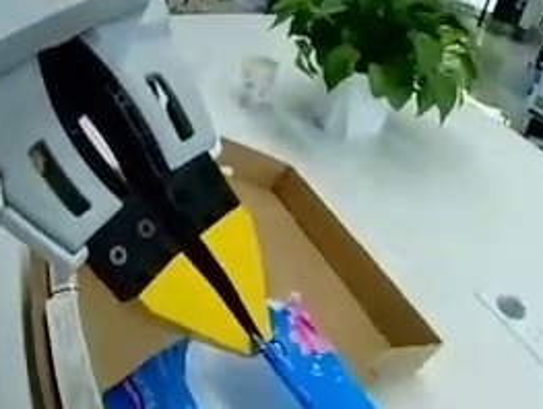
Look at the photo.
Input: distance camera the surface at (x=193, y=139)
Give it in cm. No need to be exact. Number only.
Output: 15
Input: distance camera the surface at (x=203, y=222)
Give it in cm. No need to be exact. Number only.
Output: 14
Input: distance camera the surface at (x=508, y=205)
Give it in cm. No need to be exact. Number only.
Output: 67
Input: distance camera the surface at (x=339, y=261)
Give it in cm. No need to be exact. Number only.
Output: 45
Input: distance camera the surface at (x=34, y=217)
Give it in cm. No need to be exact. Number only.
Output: 12
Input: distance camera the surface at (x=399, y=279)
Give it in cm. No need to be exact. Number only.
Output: 47
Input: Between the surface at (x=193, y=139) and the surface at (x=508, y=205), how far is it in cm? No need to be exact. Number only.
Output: 68
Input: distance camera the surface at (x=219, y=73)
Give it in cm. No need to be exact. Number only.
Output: 101
